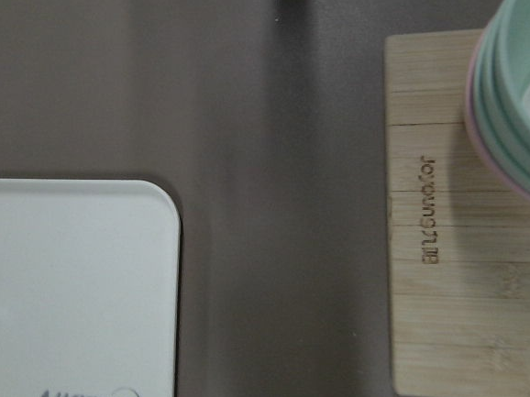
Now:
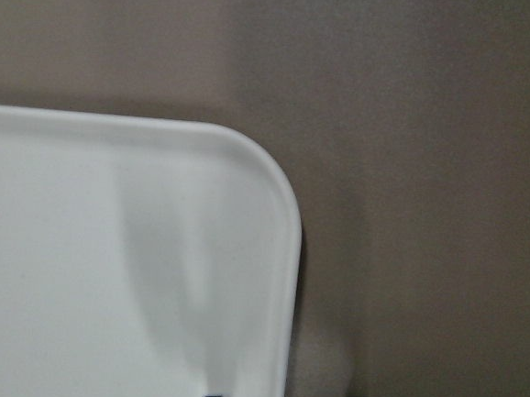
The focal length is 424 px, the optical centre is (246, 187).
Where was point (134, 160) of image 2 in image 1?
[141, 206]
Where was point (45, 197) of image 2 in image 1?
[94, 220]
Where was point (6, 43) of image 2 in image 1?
[83, 144]
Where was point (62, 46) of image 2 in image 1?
[112, 149]
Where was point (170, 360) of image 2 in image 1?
[147, 304]
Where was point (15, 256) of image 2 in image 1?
[73, 249]
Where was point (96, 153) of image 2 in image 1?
[123, 201]
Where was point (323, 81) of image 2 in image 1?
[229, 178]
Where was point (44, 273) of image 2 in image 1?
[88, 258]
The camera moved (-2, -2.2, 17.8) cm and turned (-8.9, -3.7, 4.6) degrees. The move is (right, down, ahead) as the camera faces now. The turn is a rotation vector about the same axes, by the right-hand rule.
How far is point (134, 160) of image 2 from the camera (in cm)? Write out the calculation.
Match in image 1: (141, 206)
Lens distortion: small
With the camera's turn undone = (141, 206) rotated by (8.9, 3.7, -4.6) degrees = (169, 147)
Shift in x = 169 - 134 = 35 px
Pixels from centre = 169 - 246 = -77 px
Depth = (focal length × move right - pixels from centre × move ahead) / shift = (424 × (-2) - (-77) × 17.8) / 35 = (-848 - (-1370.6)) / 35 = 522.6 / 35 = 14.9 cm
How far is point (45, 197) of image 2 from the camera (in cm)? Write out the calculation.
Match in image 1: (94, 220)
Lens distortion: small
With the camera's turn undone = (94, 220) rotated by (8.9, 3.7, -4.6) degrees = (125, 165)
Shift in x = 125 - 45 = 80 px
Pixels from centre = 125 - 246 = -121 px
Depth = (focal length × move right - pixels from centre × move ahead) / shift = (424 × (-2) - (-121) × 17.8) / 80 = (-848 - (-2153.8)) / 80 = 1305.8 / 80 = 16.3 cm
